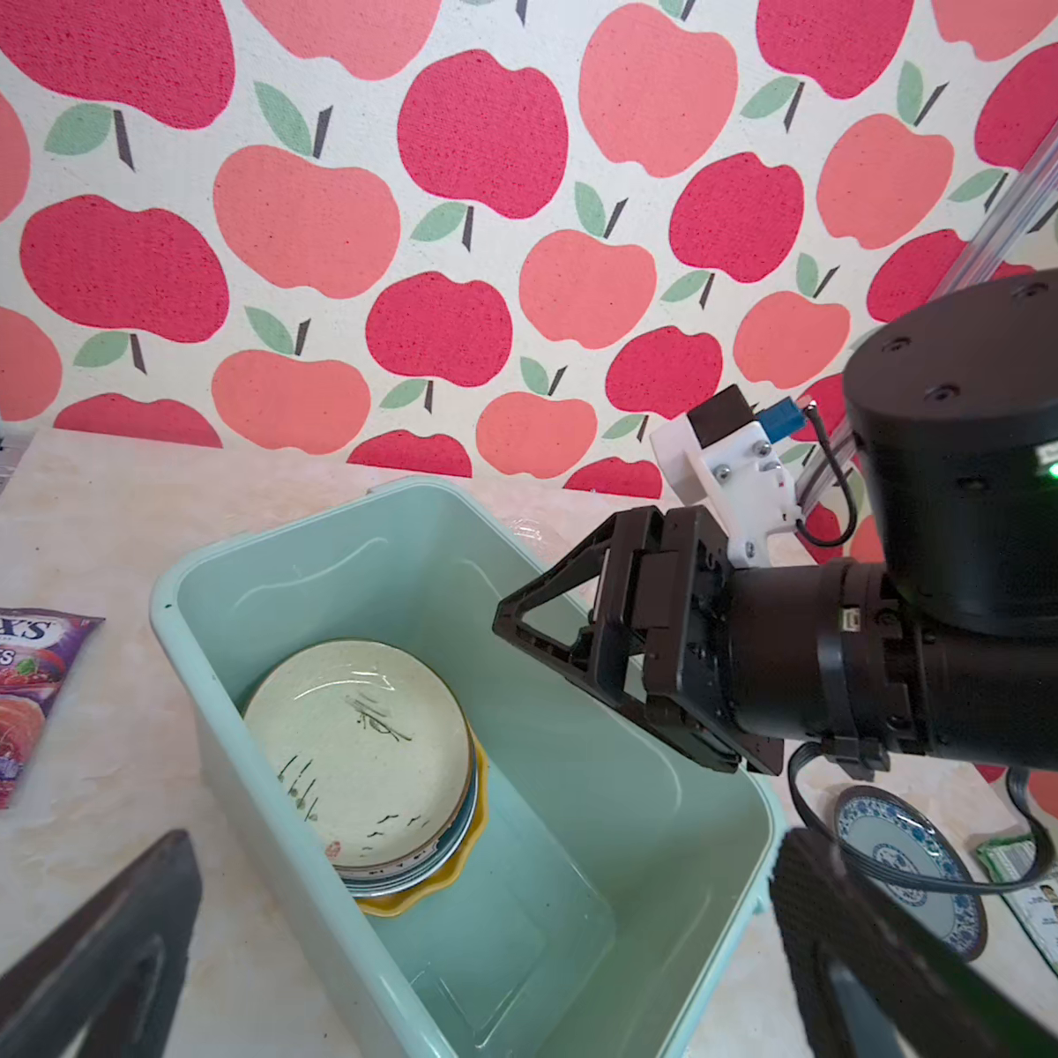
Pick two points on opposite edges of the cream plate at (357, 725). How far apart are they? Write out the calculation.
True size: about 17.4 cm
Opposite edges: (312, 647), (430, 848)
Apparent size = sqrt((430 - 312)^2 + (848 - 647)^2) = 233 px
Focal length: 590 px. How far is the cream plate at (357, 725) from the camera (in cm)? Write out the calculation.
Depth = focal length * true size / apparent size = 590 * 17.4 / 233 = 44.1 cm
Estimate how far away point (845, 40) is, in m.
0.650
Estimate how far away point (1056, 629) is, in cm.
13.3
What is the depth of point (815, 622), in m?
0.186
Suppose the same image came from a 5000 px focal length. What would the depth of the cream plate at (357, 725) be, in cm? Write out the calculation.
Depth = focal length * true size / apparent size = 5000 * 17.4 / 233 = 373.4 cm
